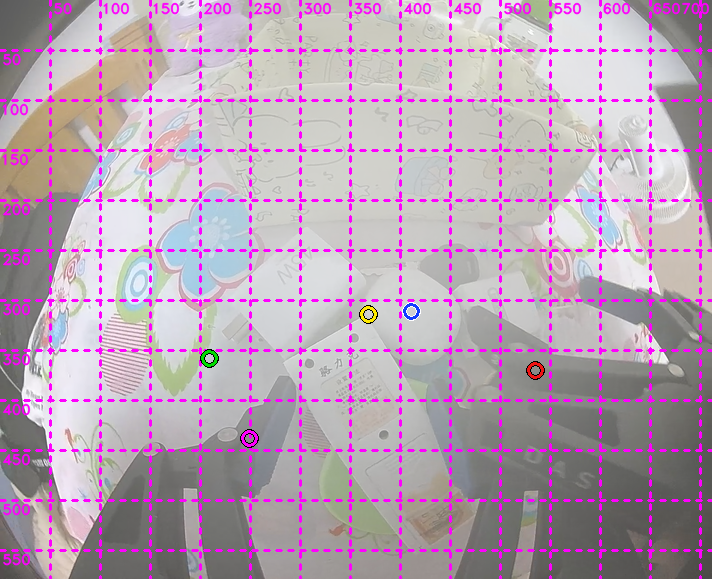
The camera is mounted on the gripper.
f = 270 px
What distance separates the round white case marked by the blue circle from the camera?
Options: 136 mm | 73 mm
136 mm
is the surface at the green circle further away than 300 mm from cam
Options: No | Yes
No
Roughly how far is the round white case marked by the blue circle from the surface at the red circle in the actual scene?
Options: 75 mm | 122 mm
75 mm
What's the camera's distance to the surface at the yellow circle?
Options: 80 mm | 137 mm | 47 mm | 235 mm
137 mm
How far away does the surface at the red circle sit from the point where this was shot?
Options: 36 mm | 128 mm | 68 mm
68 mm
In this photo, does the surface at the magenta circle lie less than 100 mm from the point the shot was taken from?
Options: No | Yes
Yes
